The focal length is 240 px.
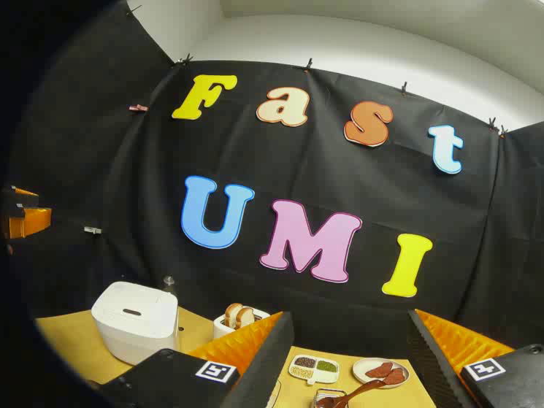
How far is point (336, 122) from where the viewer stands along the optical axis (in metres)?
1.023

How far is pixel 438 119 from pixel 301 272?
1.170m

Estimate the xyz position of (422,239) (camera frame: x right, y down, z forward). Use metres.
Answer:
(0.617, 0.170, 0.822)

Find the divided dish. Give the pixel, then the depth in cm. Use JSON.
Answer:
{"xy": [314, 368], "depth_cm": 60.2}

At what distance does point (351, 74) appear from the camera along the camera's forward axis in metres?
1.189

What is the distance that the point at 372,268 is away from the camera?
2.743 feet

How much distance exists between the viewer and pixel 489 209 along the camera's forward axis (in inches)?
30.94

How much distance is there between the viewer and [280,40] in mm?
1118

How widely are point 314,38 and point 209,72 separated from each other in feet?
2.395

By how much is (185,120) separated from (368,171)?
890mm

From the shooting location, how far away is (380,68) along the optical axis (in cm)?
122.5

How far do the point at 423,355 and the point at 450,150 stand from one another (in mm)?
1244

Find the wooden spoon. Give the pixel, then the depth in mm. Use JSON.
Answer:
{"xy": [377, 384], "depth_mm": 473}

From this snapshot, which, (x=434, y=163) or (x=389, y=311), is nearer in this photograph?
(x=389, y=311)

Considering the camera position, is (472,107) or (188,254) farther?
(472,107)

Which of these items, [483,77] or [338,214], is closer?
[338,214]

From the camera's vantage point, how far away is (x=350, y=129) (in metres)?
1.010

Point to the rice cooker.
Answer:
(136, 320)

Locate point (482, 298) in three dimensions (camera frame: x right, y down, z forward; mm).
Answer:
(850, 476, 618)

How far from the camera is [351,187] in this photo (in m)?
0.927
